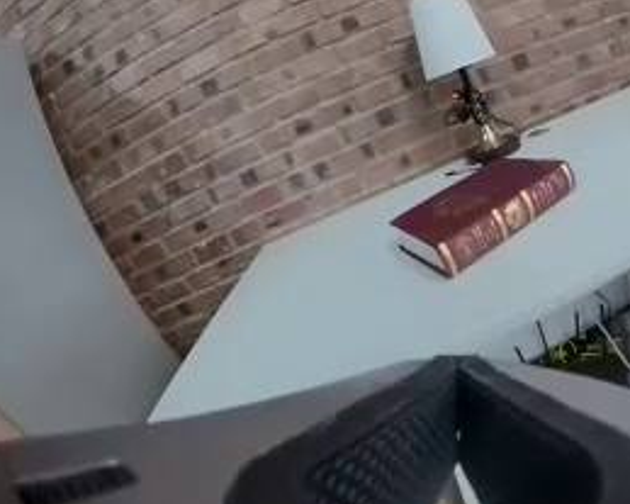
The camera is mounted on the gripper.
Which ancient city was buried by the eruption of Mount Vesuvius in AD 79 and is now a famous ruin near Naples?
Pompeii
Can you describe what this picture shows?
A wrist or gripper camera looks over dark gripper fingers at a white surface holding a thick dark red book and a lamp with a pale shade, in front of a wall.
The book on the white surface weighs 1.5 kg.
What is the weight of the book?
The book weighs 1.5 kg.
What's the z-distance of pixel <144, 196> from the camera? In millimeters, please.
about 975 mm
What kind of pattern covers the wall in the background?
Brickwork
